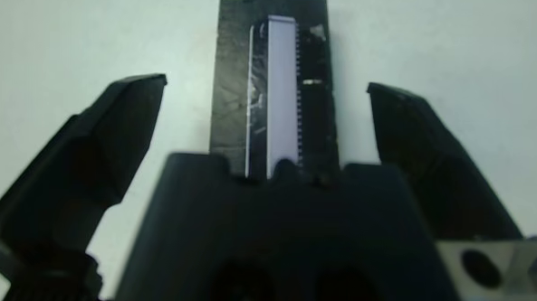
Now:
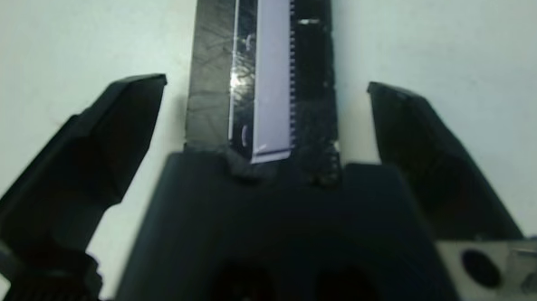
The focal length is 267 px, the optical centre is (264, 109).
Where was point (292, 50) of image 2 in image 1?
[299, 107]
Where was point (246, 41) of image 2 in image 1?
[259, 99]
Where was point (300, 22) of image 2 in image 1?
[305, 82]
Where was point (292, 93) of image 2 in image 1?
[300, 147]
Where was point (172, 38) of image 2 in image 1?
[190, 88]
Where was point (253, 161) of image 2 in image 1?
hidden
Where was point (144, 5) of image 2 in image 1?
[165, 59]
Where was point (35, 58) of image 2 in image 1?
[67, 107]
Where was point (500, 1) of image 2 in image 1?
[485, 51]
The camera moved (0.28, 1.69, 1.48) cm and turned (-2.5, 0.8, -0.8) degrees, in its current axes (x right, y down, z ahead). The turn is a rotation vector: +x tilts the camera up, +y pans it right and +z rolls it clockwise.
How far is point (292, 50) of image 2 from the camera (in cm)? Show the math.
In image 1: (299, 107)
Lens distortion: small
With the camera's turn undone = (299, 107) rotated by (2.5, -0.8, 0.8) degrees = (295, 96)
Disparity in y = 96 - 50 = 46 px
Pixels from centre = 96 - 109 = -13 px
Depth = (focal length · move down - pixels from centre · move ahead) / disparity = (267 · 1.69 - (-13) · 1.48) / 46 = (451.23 - (-19.24)) / 46 = 470.47 / 46 = 10.2 cm
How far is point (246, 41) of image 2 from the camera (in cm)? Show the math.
In image 1: (259, 99)
Lens distortion: small
With the camera's turn undone = (259, 99) rotated by (2.5, -0.8, 0.8) degrees = (255, 87)
Disparity in y = 87 - 41 = 46 px
Pixels from centre = 87 - 109 = -22 px
Depth = (focal length · move down - pixels from centre · move ahead) / disparity = (267 · 1.69 - (-22) · 1.48) / 46 = (451.23 - (-32.56)) / 46 = 483.79 / 46 = 10.5 cm
